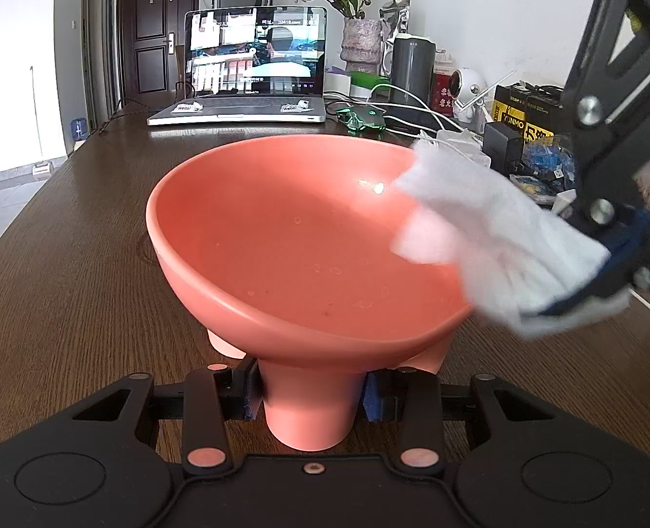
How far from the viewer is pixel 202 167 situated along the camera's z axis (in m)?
0.151

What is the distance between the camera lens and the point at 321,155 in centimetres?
18.1

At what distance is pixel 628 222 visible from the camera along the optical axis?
84mm

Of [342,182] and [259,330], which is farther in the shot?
[342,182]

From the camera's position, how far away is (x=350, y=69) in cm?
102.3

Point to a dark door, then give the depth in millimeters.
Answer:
[151, 46], 3420 millimeters

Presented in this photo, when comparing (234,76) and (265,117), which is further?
(234,76)

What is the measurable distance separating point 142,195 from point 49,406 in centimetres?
24.3

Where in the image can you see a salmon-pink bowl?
[304, 247]

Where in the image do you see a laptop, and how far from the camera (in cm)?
[251,72], 72.8 cm

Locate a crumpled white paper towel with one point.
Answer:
(489, 232)

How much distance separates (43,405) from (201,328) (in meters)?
0.097

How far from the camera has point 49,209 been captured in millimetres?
295

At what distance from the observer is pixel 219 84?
0.742 m

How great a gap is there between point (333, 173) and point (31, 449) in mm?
172

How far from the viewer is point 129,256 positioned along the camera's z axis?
0.235 metres

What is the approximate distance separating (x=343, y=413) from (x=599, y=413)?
0.478ft

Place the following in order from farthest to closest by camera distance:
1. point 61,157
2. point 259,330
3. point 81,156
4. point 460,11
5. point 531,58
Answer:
point 61,157, point 460,11, point 531,58, point 81,156, point 259,330

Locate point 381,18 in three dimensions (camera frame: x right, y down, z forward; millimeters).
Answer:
(169, -713, 876)

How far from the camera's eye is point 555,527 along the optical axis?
3.7 centimetres

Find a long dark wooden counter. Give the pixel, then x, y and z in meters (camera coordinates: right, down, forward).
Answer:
[61,285], at (-0.181, 0.015, 0.202)

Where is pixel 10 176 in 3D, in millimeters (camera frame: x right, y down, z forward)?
(-2837, -800, 2304)
